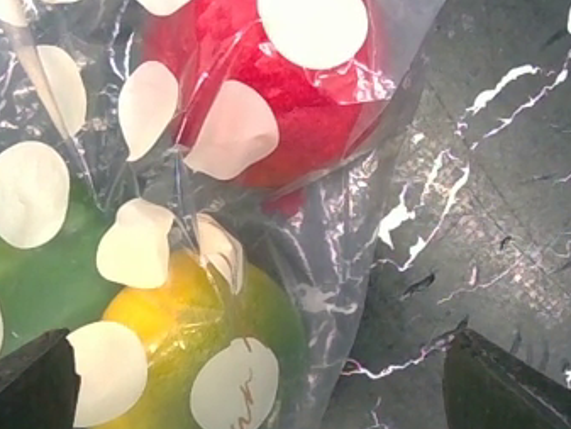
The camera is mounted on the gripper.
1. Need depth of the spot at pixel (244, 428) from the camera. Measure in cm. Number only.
19.9
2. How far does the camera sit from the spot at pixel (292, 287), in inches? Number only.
10.5
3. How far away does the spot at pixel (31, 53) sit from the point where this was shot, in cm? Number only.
20.1
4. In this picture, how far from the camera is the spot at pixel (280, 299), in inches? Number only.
8.7
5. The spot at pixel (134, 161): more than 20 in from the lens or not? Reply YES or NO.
NO
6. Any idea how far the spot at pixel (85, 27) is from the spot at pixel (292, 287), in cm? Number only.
11.4
